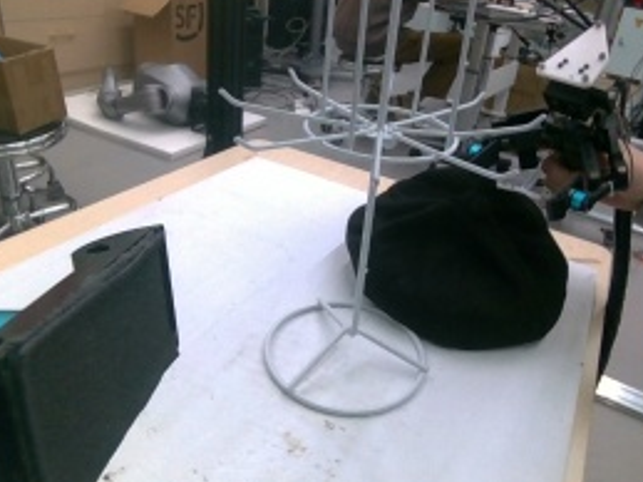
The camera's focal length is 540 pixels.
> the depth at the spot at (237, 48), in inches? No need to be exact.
65 inches
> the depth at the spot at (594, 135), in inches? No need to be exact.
17 inches
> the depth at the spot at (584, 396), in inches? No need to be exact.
18 inches
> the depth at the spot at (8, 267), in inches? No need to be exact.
21 inches
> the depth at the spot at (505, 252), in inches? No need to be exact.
19 inches
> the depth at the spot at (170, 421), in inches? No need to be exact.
15 inches
